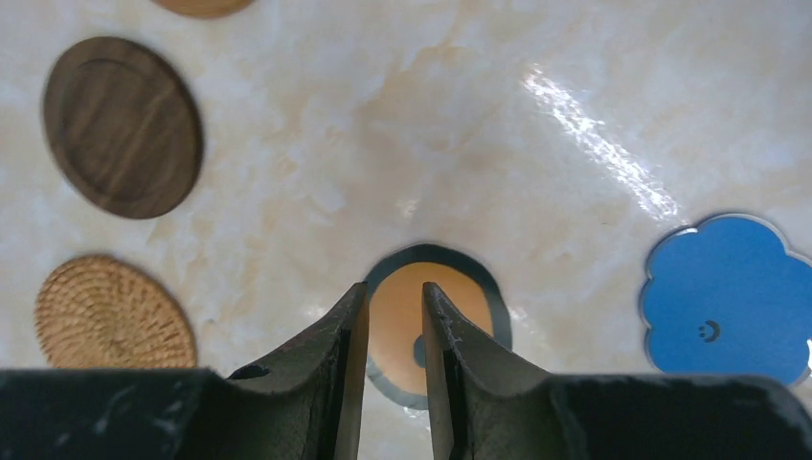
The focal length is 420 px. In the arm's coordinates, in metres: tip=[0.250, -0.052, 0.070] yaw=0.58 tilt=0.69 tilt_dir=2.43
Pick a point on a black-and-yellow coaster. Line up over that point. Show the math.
Black-and-yellow coaster: pixel (424, 263)
Going straight down, the gripper lands at: (422, 252)
Error right in the picture ≈ 0.001 m
Error up in the picture ≈ -0.006 m
Picture right, in the arm's axes = (cos(yaw), sin(yaw)) = (cos(0.58), sin(0.58)) = (0.836, 0.548)
Picture up, in the arm's axes = (-sin(yaw), cos(yaw)) = (-0.548, 0.836)
Move = error right · picture right + error up · picture up = 0.001 · (0.836, 0.548) + (-0.006) · (-0.548, 0.836) = (0.004, -0.004) m
Goal = tip + move = (0.250, -0.052) + (0.004, -0.004) = (0.254, -0.056) m
Distance to move = √(0.004² + (-0.004)²) = 0.006 m
Already lined up (within 0.02 m)? 0.006 < 0.02, so yes
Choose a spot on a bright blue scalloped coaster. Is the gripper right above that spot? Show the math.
Bright blue scalloped coaster: pixel (726, 299)
Going straight down, the gripper lands at: (422, 252)
Error right in the picture ≈ 0.136 m
Error up in the picture ≈ -0.014 m
Picture right, in the arm's axes = (cos(yaw), sin(yaw)) = (cos(0.58), sin(0.58)) = (0.836, 0.548)
Picture up, in the arm's axes = (-sin(yaw), cos(yaw)) = (-0.548, 0.836)
Move = error right · picture right + error up · picture up = 0.136 · (0.836, 0.548) + (-0.014) · (-0.548, 0.836) = (0.121, 0.063) m
Goal = tip + move = (0.250, -0.052) + (0.121, 0.063) = (0.371, 0.011) m
Distance to move = √(0.121² + 0.063²) = 0.136 m
Lined up (within 0.02 m)? 0.136 ≥ 0.02, so no
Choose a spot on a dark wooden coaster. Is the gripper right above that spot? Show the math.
Dark wooden coaster: pixel (123, 120)
Going straight down, the gripper lands at: (422, 252)
Error right in the picture ≈ -0.152 m
Error up in the picture ≈ 0.062 m
Picture right, in the arm's axes = (cos(yaw), sin(yaw)) = (cos(0.58), sin(0.58)) = (0.836, 0.548)
Picture up, in the arm's axes = (-sin(yaw), cos(yaw)) = (-0.548, 0.836)
Move = error right · picture right + error up · picture up = -0.152 · (0.836, 0.548) + 0.062 · (-0.548, 0.836) = (-0.161, -0.031) m
Goal = tip + move = (0.250, -0.052) + (-0.161, -0.031) = (0.089, -0.083) m
Distance to move = √((-0.161)² + (-0.031)²) = 0.164 m
Lined up (within 0.02 m)? 0.164 ≥ 0.02, so no
